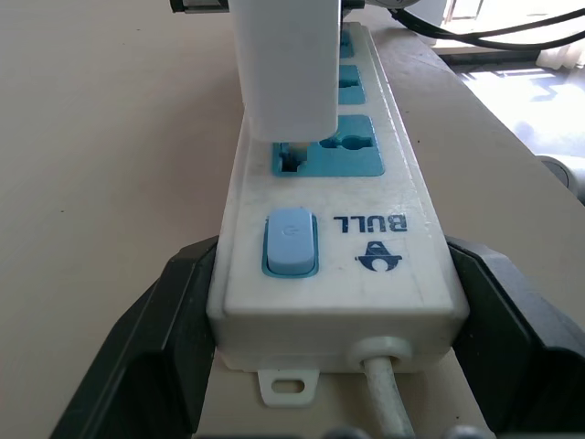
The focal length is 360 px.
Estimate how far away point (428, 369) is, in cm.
10.0
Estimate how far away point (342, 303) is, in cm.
7.7
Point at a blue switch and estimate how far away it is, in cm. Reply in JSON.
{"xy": [288, 240], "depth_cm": 8.5}
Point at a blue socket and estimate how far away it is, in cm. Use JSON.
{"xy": [330, 151], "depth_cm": 11.3}
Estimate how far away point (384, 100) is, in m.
0.137
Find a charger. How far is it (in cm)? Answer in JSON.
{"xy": [288, 65], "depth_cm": 7.6}
